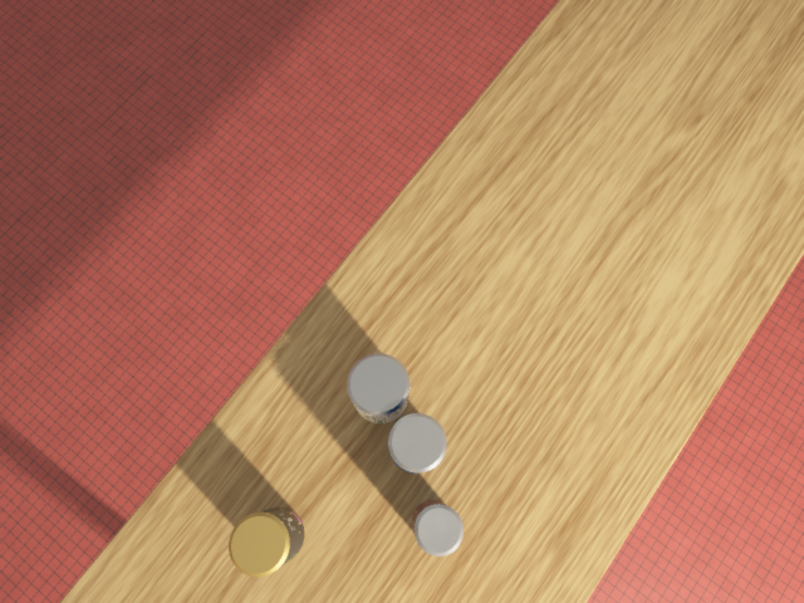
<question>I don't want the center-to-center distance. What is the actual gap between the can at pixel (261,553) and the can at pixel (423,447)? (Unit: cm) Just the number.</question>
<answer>13.7</answer>
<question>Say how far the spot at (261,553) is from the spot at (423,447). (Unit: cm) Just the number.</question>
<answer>20.6</answer>
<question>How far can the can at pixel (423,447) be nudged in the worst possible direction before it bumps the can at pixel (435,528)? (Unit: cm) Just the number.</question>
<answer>3.5</answer>
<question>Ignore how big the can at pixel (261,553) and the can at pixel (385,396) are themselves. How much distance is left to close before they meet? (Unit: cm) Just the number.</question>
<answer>14.6</answer>
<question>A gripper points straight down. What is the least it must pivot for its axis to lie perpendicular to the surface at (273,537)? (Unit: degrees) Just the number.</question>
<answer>0</answer>
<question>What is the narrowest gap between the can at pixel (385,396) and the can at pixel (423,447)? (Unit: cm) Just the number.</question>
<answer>1.1</answer>
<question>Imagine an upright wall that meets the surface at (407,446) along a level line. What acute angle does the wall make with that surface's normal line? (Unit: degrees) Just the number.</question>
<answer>0</answer>
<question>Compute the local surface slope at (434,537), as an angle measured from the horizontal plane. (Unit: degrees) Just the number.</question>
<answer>0</answer>
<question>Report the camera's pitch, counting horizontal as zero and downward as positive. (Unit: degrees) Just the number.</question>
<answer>74</answer>
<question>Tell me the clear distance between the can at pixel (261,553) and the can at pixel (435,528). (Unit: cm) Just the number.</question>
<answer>13.5</answer>
